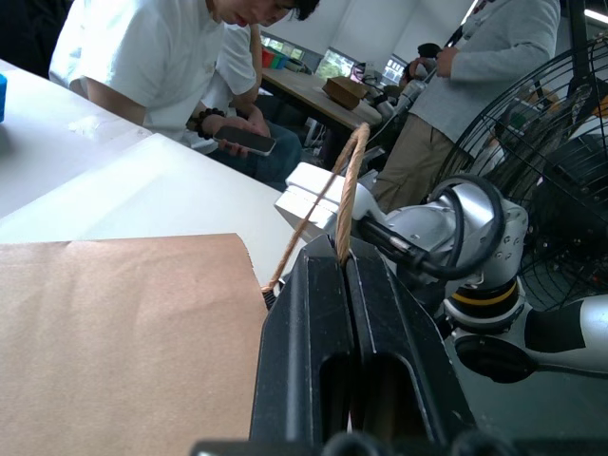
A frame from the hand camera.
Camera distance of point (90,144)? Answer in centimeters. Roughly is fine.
About 50 cm.
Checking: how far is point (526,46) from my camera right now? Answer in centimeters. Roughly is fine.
I'd estimate 104 cm.
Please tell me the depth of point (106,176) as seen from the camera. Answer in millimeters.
About 454 mm.
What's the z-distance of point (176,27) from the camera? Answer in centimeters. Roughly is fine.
Depth: 70 cm.
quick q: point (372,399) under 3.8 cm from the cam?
Nope.
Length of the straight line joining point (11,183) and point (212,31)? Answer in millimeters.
Approximately 605 mm.
